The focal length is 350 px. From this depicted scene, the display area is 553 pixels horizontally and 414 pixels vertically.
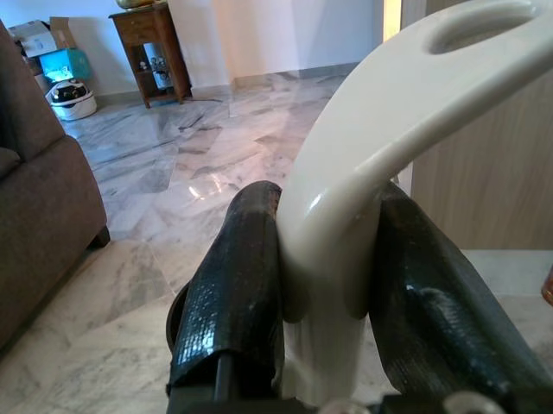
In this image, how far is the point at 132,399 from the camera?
866mm

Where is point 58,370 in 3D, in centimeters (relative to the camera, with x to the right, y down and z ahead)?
(-60.7, 47.0, 96.9)

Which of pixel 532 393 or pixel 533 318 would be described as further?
pixel 533 318

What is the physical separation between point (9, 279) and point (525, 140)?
1.378 m

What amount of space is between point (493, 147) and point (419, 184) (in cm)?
19.4

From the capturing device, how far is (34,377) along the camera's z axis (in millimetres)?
966

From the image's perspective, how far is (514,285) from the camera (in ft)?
3.071

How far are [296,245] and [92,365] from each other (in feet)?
3.695

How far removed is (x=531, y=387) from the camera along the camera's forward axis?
0.233 feet

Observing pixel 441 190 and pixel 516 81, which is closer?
pixel 516 81

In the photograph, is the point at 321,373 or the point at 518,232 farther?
the point at 518,232

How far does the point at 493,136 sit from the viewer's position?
2.814 feet

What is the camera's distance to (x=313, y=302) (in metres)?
0.070

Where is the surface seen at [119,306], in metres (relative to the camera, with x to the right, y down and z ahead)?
(-0.508, 0.340, 1.126)

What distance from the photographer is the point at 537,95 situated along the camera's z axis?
31.40 inches

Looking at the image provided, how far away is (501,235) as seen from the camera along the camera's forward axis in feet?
3.315

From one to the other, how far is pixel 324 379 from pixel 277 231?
0.045m

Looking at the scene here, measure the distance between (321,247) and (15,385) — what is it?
4.086ft

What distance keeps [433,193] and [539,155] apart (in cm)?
25.6

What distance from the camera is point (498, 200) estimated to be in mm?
948

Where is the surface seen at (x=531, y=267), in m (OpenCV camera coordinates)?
(0.707, 0.185, 0.972)
